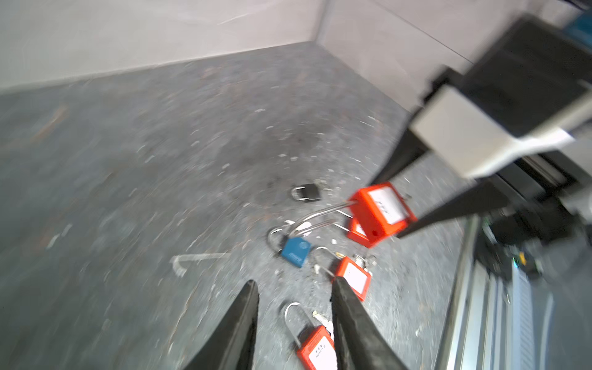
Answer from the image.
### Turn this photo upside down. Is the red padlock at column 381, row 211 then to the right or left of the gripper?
left

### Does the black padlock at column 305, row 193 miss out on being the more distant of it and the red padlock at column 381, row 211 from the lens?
no

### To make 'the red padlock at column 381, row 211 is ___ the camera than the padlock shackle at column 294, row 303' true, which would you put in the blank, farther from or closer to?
closer to

